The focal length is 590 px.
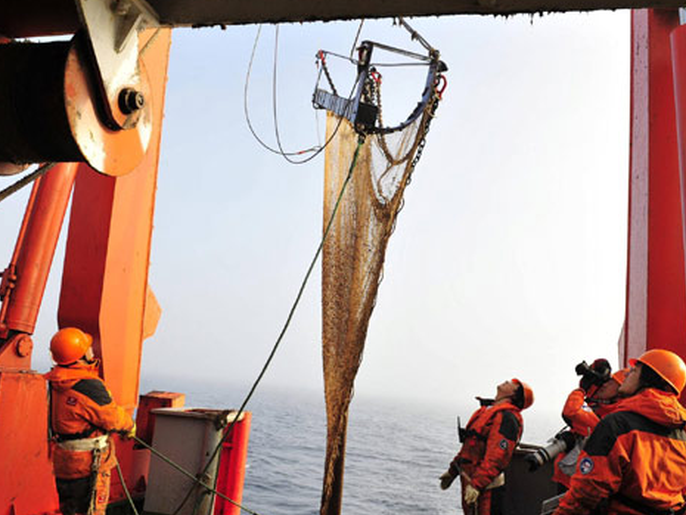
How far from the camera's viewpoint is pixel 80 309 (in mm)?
5402

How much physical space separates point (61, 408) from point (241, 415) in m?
1.99

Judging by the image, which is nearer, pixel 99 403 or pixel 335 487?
pixel 99 403

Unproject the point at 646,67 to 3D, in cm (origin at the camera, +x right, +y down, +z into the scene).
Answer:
(318, -199, 618)

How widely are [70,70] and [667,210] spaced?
5.51 m

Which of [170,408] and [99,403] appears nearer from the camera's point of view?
[99,403]

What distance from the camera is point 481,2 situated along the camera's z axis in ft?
6.94

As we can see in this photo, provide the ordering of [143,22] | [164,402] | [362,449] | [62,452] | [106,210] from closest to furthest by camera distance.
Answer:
[143,22], [62,452], [106,210], [164,402], [362,449]

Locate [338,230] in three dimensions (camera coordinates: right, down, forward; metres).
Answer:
(-0.05, -0.30, 6.60)

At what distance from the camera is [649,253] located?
18.8 feet

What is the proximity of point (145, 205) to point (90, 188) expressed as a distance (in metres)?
0.57

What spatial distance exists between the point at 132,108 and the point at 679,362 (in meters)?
3.13

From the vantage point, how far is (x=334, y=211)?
6573 mm

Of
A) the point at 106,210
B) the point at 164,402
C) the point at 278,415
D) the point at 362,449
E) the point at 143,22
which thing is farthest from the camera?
the point at 278,415

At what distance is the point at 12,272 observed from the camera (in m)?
5.02

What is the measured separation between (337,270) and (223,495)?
254cm

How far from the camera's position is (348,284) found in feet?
20.8

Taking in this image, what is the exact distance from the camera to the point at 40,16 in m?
2.38

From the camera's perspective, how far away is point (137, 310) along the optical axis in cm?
598

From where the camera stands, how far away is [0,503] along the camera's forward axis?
4390 mm

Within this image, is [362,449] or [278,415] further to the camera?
[278,415]

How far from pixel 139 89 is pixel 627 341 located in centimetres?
551

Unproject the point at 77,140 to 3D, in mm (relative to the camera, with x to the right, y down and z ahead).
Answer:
(-938, -411, 2075)
